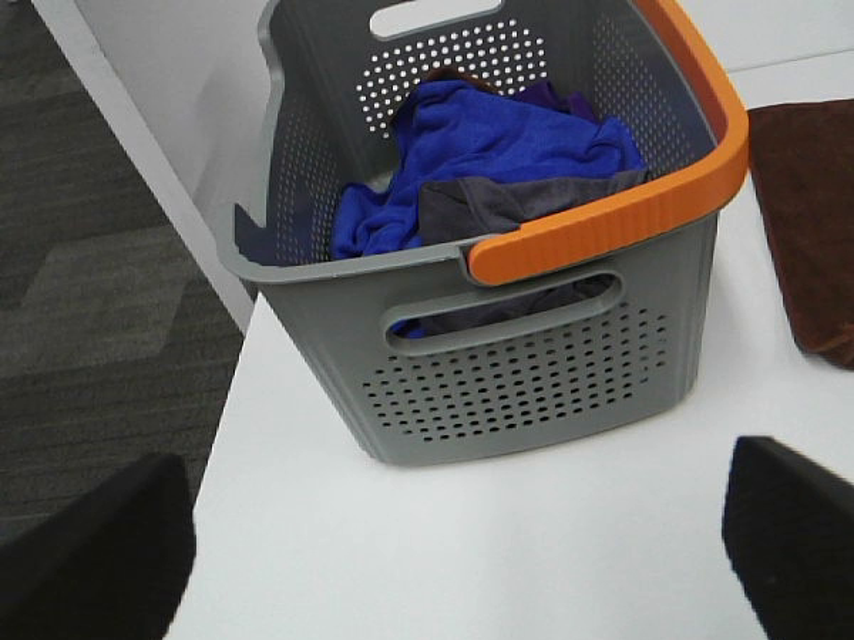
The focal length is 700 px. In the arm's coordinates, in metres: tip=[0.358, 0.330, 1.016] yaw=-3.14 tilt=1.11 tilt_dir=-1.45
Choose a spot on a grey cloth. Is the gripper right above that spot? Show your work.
Grey cloth: at (520, 205)
Spot straight below the gripper: below the picture
Gap right in the picture ~ 0.003 m
Gap up in the picture ~ 0.351 m
Picture right, in the arm's axes = (cos(yaw), sin(yaw)) = (cos(-3.14), sin(-3.14)) = (-1.000, -0.002)
Picture up, in the arm's axes = (-sin(yaw), cos(yaw)) = (0.002, -1.000)
Move = gap right * picture right + gap up * picture up = 0.003 * (-1.000, -0.002) + 0.351 * (0.002, -1.000) = (-0.002, -0.351) m
New position = tip + move = (0.358, 0.330) + (-0.002, -0.351) = (0.356, -0.021) m
Length of the move = sqrt((-0.002)**2 + (-0.351)**2) = 0.351 m
Lined up (within 0.02 m)? 0.351 >= 0.02, so no
